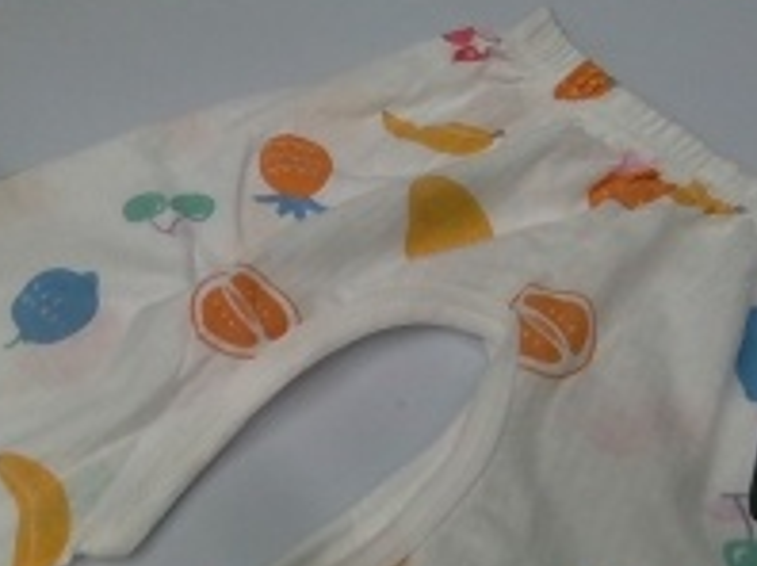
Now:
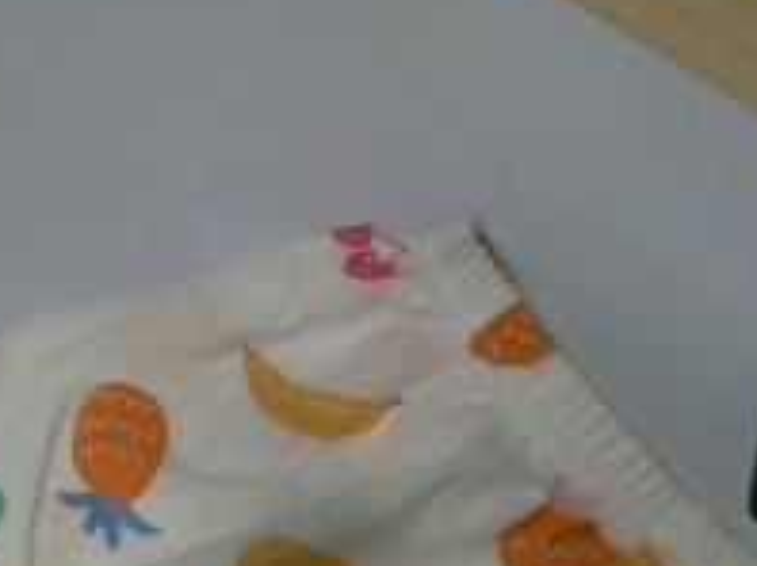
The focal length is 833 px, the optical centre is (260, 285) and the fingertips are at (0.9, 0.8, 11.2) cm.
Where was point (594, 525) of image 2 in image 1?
[658, 173]
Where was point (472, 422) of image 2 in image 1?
[561, 129]
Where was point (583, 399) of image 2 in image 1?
[640, 109]
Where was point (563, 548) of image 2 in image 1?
[638, 185]
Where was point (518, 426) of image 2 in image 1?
[594, 128]
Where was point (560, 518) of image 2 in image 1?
[632, 171]
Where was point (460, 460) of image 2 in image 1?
[555, 149]
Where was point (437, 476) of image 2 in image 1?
[539, 159]
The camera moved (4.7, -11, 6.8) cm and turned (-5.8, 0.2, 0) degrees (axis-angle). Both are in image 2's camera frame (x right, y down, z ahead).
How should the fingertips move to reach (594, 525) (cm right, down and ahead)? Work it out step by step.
Same point in image 1: (658, 173)
Lens distortion: small
With the camera's turn undone = (658, 173) rotated by (5.8, -0.2, 0) degrees = (662, 86)
Parallax in y = 86 - 525 = -439 px
Pixels from centre = 86 - 285 = -199 px
Depth = (focal length * move down - pixels from centre * move ahead) / parallax = (833 * (-11) - (-199) * 6.8) / (-439) = (-9163 - (-1353.2)) / (-439) = -7809.8 / (-439) = 17.8 cm
Right of the camera = (x - centre x) * depth / focal length = (594 - 260) * 17.8 / 833 = 7.1 cm
Down from the camera = (y - centre y) * depth / focal length = (525 - 285) * 17.8 / 833 = 5.1 cm
From the fingertips = (right, down, depth) - fingertips = (7.1, 5.1, 17.8) - (0.9, 0.8, 11.2) = (6.2, 4.3, 6.6) cm
Is that point where the fingertips would close? no
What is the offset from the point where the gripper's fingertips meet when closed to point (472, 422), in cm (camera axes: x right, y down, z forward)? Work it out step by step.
Same point in image 1: (561, 129)
Lens distortion: small
With the camera's turn undone = (561, 129) rotated by (5.8, -0.2, 0) degrees = (565, 40)
Parallax in y = 40 - 422 = -382 px
Pixels from centre = 40 - 285 = -245 px
Depth = (focal length * move down - pixels from centre * move ahead) / parallax = (833 * (-11) - (-245) * 6.8) / (-382) = (-9163 - (-1666)) / (-382) = -7497 / (-382) = 19.6 cm
Right of the camera = (x - centre x) * depth / focal length = (472 - 260) * 19.6 / 833 = 5.0 cm
Down from the camera = (y - centre y) * depth / focal length = (422 - 285) * 19.6 / 833 = 3.2 cm
From the fingertips = (right, down, depth) - fingertips = (5.0, 3.2, 19.6) - (0.9, 0.8, 11.2) = (4.1, 2.4, 8.4) cm
Is that point where the fingertips would close? no
